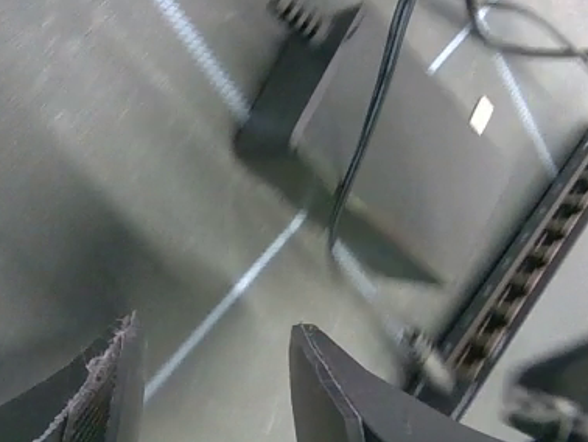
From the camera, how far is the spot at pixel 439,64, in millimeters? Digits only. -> 219
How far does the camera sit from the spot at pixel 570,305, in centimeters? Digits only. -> 22.3
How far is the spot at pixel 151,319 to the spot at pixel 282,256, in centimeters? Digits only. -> 4.4
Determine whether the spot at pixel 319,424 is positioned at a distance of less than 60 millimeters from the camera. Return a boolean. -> False
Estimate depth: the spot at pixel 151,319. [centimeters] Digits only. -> 15.5
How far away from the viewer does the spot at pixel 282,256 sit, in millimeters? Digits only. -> 180
